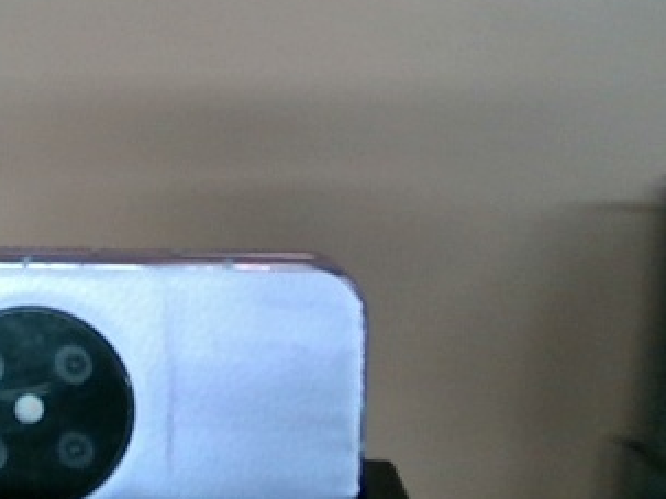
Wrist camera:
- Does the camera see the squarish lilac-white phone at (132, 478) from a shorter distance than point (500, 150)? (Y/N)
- Y
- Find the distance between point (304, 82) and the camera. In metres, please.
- The depth is 0.349 metres.
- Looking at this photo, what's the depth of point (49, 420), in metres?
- 0.131 metres, roughly.
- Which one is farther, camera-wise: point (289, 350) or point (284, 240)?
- I'd go with point (284, 240).
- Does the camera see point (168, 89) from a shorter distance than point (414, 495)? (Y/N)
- Y
